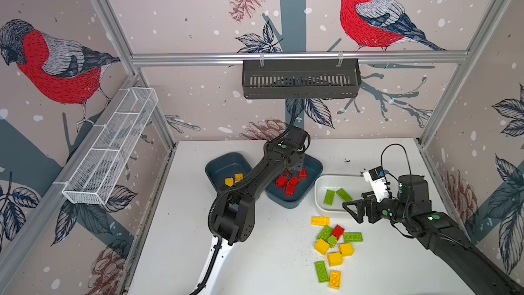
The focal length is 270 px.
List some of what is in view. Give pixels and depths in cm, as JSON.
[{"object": "white mesh wire shelf", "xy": [110, 152], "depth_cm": 78.8}, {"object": "black hanging wire basket", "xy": [340, 77], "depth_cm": 97.4}, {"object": "green lego brick", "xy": [325, 234], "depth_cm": 94.1}, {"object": "green long lego", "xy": [350, 237], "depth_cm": 93.5}]
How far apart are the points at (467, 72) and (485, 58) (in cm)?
7.4
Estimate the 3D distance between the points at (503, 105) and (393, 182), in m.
0.443
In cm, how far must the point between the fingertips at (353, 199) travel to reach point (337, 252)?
19.7
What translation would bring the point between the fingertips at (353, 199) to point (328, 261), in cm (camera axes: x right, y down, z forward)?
-6.8, 20.9, 5.3
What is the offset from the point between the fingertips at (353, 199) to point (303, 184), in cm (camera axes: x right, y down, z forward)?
-13.8, -3.1, 21.0
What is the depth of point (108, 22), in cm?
84.8
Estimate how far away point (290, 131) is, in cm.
83.9
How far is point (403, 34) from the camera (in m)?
0.934
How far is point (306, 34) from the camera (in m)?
0.944
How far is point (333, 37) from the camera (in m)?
0.941
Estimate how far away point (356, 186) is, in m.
1.067
